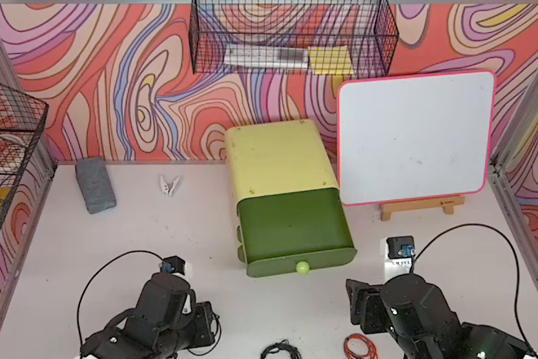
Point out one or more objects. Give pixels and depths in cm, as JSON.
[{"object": "red earphones coiled", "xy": [360, 350], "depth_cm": 91.0}, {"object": "grey sponge block", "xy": [94, 177], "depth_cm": 116.1}, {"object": "wooden easel stand", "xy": [448, 204], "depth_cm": 109.0}, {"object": "pink framed whiteboard", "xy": [400, 137], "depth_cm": 102.2}]
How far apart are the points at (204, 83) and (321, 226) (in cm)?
45.0
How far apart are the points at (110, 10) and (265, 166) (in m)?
0.449
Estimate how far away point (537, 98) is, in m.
1.079
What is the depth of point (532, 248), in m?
1.112
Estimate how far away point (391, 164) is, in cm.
104.3
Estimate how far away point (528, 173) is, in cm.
115.2
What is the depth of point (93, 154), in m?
1.238
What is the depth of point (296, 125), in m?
0.979
